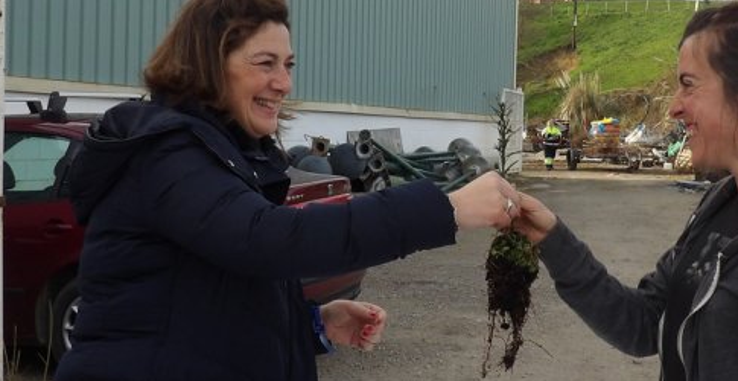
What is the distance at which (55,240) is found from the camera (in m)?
6.59

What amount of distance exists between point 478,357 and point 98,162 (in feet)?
18.9

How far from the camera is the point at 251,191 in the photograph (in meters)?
1.96

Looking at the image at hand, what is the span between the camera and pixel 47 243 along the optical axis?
6589 mm

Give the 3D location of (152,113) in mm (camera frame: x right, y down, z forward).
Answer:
(-429, -153, 2038)

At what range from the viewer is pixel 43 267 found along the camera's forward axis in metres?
6.60

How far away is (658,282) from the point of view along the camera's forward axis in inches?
99.7

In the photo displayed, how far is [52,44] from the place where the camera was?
1124 cm

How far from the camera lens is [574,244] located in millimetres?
2580

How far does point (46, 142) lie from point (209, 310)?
518 centimetres

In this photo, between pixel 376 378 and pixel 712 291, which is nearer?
pixel 712 291

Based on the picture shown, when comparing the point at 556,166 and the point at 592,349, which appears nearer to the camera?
the point at 592,349

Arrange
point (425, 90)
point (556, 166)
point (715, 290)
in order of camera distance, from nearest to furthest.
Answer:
point (715, 290) < point (425, 90) < point (556, 166)

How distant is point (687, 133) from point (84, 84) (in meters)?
10.5

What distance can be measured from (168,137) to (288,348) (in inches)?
19.8

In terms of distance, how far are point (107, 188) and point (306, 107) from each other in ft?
50.2

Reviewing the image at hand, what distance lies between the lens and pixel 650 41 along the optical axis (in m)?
61.8

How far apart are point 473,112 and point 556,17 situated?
5076 centimetres

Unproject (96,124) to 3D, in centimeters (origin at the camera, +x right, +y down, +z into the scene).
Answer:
(-56, -14, 210)

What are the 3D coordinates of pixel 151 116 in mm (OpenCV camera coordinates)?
(-429, -145, 2024)

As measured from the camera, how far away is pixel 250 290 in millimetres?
2041

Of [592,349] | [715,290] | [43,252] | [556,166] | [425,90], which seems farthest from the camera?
[556,166]

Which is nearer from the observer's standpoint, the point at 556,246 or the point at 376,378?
the point at 556,246
